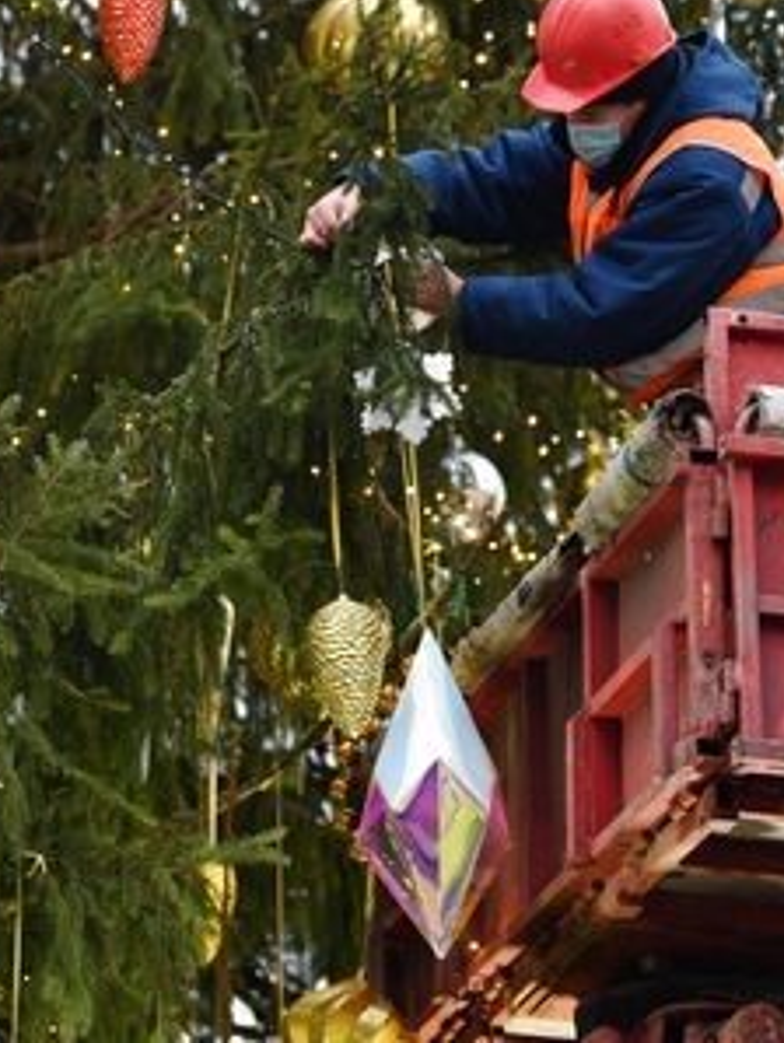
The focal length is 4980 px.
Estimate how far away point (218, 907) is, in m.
10.16
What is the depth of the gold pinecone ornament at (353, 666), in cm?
979.7
